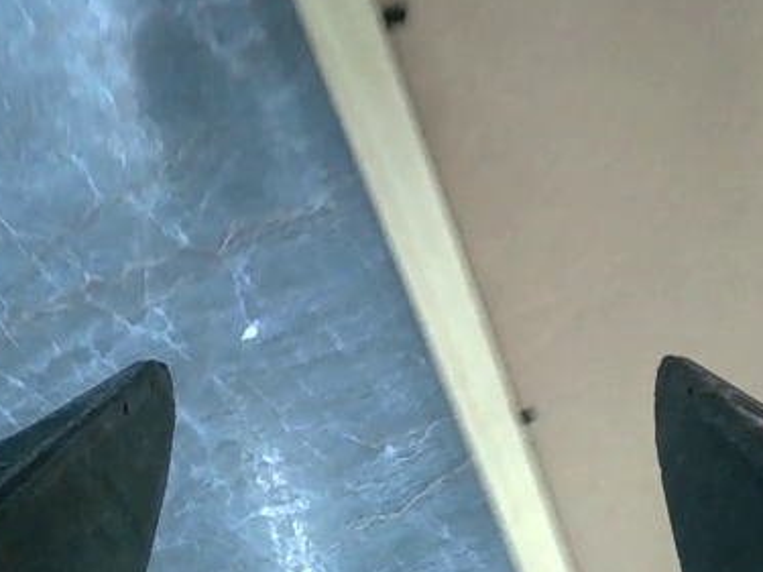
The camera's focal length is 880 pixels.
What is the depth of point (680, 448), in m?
0.13
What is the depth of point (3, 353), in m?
0.23
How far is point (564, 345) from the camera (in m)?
0.25
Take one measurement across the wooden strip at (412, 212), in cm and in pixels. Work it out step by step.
Physical size ≈ 1.7 cm
Edges: (382, 224), (445, 200)
Size in the image = √((445 - 382)² + (224 - 200)²) = 67 px
